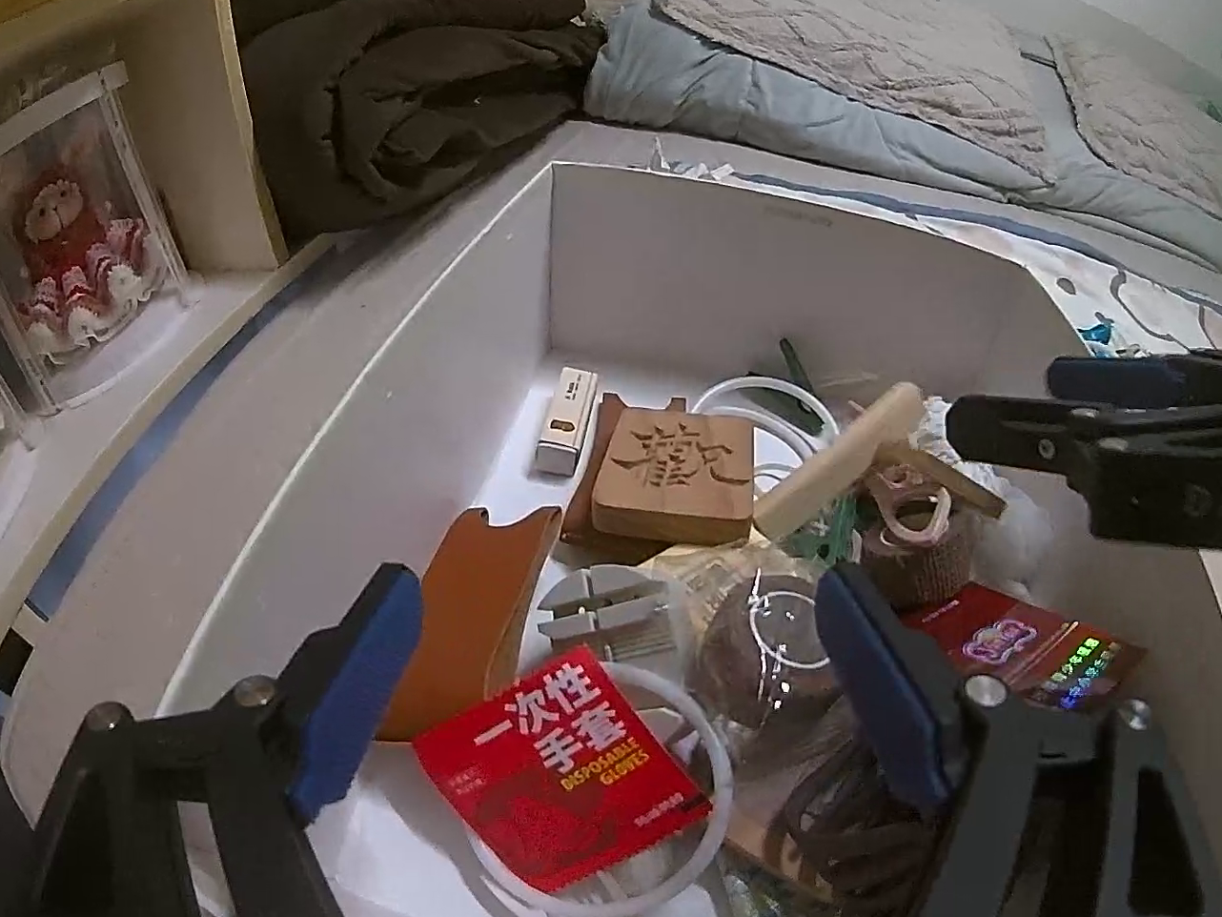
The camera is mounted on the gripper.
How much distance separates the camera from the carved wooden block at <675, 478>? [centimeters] ~23.6 cm
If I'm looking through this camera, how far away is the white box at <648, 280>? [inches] ~12.0 in
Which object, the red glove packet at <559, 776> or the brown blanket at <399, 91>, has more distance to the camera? the brown blanket
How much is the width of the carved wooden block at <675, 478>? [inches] ~2.4 in
